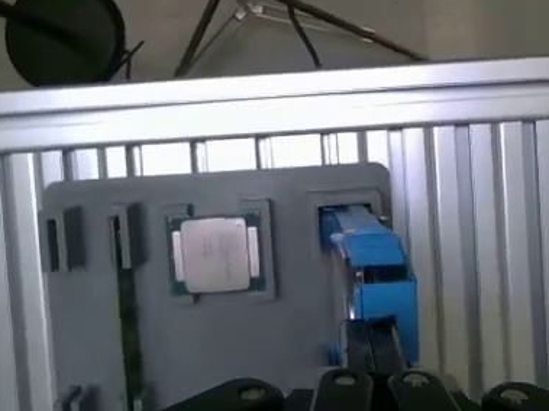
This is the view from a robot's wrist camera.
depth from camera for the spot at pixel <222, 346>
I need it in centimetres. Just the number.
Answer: 34.6
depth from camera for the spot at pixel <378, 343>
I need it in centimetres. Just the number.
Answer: 16.1
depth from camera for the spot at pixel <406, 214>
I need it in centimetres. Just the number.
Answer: 34.1
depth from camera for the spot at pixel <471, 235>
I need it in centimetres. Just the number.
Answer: 34.0
